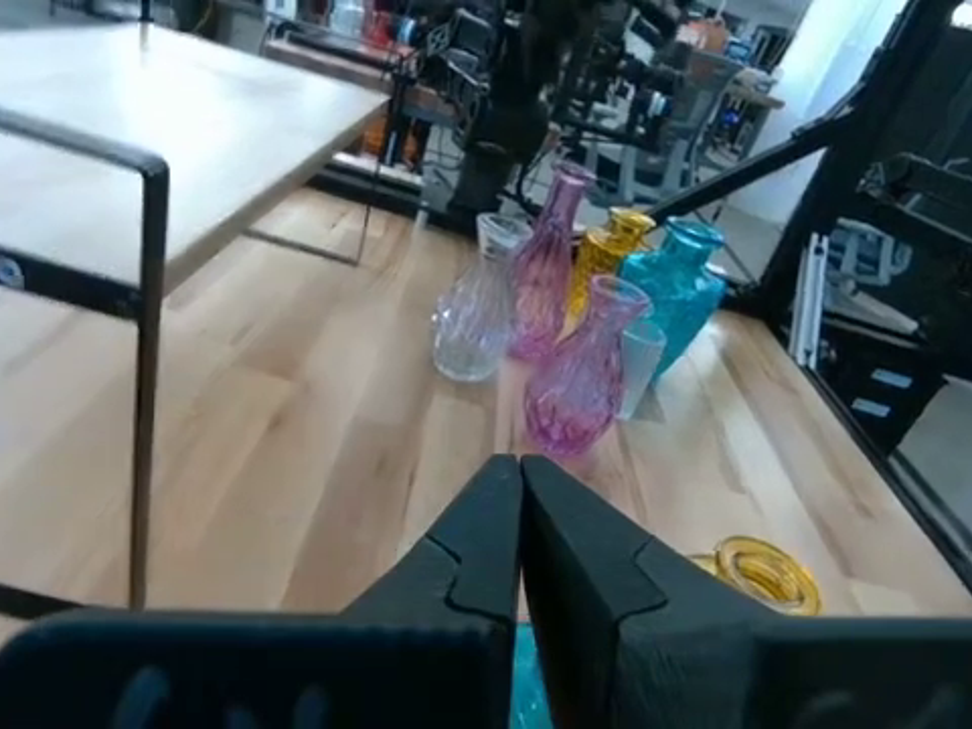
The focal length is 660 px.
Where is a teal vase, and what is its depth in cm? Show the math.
Position in the image: (671, 274)
Edges: (636, 253), (706, 323)
Apparent size = sqrt((706 - 636)^2 + (323 - 253)^2) = 99 px
Actual size ≈ 7.8 cm
Distance from the camera = focal length * actual size / apparent size = 660 * 7.8 / 99 = 52.0 cm
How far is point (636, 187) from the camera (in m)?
3.202
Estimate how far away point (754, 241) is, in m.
0.812
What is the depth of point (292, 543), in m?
0.302
